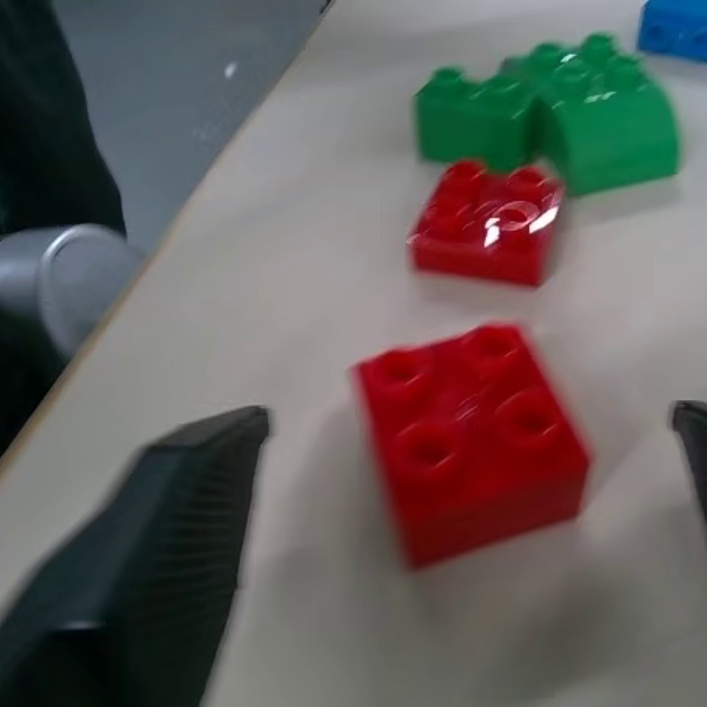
> The red block near (472, 435) is how far from the camera, in millimetres? Don't use digits.
ninety-seven millimetres
> Hey, how wide's the red block near (472, 435), in millimetres? Don't use digits.
thirty millimetres
